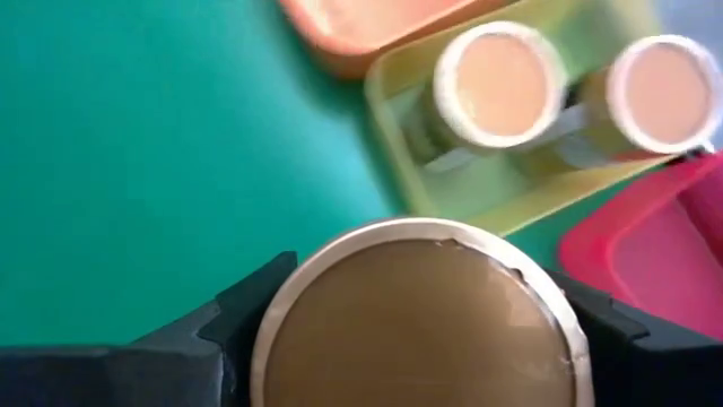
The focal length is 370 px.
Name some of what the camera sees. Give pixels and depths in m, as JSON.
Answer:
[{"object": "tan-topped spice cylinder", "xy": [412, 328], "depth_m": 0.071}]

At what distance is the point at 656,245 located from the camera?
29.4cm

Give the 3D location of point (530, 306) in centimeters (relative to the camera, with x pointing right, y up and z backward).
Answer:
(3.2, -2.0, -7.1)

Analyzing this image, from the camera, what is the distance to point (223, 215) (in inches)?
10.55

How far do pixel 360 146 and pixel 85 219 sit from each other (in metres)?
0.205

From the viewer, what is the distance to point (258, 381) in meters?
0.070

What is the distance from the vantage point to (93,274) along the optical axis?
0.845 feet

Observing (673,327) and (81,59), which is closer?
(673,327)

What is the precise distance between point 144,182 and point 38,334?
126mm

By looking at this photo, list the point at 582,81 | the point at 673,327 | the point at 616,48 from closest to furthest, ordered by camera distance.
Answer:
the point at 673,327 < the point at 582,81 < the point at 616,48

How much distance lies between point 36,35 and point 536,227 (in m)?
0.398

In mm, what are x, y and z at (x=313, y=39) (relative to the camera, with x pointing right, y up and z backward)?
(-31, 94, -207)

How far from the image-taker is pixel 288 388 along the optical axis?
0.229 feet

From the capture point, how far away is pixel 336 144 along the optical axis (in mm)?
278

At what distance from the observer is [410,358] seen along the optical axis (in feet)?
0.230

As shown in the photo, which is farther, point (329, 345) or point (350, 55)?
point (350, 55)

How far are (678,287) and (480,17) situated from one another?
26.6 centimetres

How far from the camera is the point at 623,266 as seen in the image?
0.291m
